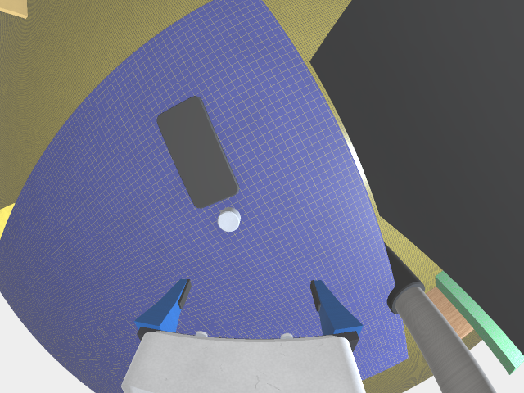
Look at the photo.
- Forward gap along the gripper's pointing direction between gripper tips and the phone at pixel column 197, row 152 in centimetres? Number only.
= 20.1
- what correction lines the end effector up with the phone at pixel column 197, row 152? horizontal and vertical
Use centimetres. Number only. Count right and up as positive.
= -8.2, +5.6
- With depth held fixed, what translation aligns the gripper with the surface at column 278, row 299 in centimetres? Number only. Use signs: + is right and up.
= +3.9, -20.8
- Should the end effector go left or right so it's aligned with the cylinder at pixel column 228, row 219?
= left
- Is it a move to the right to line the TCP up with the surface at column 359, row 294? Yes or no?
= Yes.
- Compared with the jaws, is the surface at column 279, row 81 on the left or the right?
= right
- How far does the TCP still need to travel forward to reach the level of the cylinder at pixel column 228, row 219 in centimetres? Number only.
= 18.6
